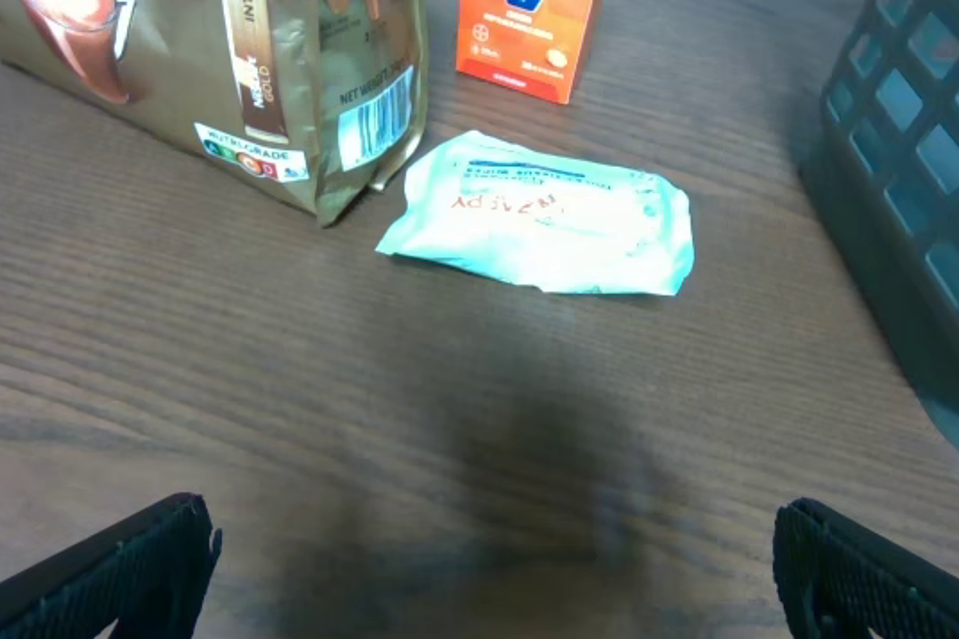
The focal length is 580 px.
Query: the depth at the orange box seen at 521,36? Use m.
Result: 0.301
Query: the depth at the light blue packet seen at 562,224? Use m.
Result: 0.234
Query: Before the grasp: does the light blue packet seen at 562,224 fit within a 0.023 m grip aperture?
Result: no
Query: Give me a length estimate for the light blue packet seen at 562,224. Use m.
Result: 0.128
